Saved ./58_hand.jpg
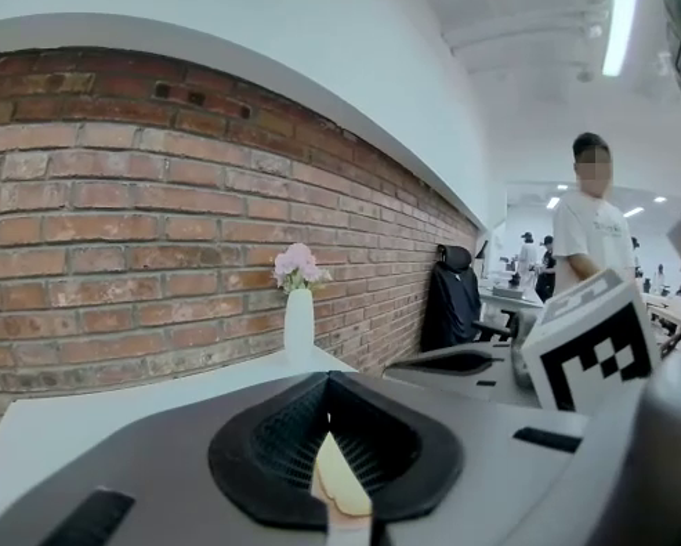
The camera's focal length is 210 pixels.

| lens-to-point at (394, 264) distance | 37.2 inches. |
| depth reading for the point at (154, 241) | 12.2 inches. |
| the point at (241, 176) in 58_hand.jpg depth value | 16.3 inches. |
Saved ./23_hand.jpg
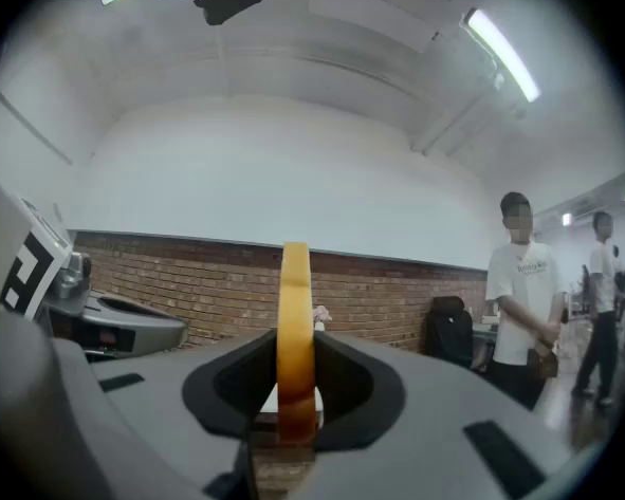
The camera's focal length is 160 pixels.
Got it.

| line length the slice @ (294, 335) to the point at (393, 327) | 54.0 inches. |
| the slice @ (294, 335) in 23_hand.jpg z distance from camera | 3.7 inches. |
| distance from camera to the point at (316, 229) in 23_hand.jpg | 40.8 inches. |
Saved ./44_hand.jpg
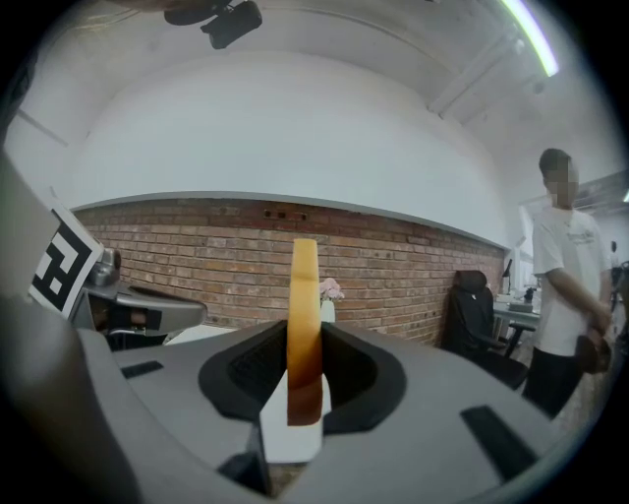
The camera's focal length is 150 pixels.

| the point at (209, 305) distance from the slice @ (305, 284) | 31.3 inches. |
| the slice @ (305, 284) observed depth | 4.5 inches. |
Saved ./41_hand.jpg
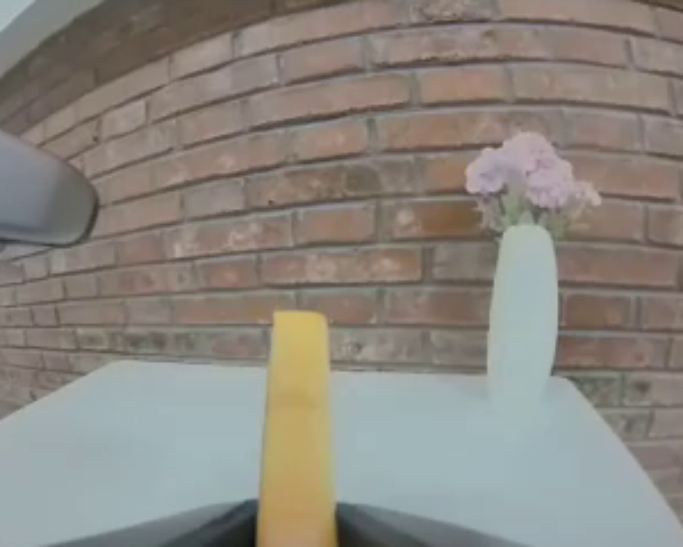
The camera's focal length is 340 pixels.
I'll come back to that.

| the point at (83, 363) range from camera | 24.7 inches. |
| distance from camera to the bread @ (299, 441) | 3.9 inches. |
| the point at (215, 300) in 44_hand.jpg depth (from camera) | 26.2 inches. |
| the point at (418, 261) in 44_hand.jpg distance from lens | 34.1 inches. |
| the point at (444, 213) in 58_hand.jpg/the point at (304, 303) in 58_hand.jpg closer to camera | The point at (304, 303) in 58_hand.jpg. |
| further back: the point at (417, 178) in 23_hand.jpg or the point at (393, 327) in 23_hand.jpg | The point at (417, 178) in 23_hand.jpg. |
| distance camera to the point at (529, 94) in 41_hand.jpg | 15.7 inches. |
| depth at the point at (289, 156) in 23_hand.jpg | 44.4 inches. |
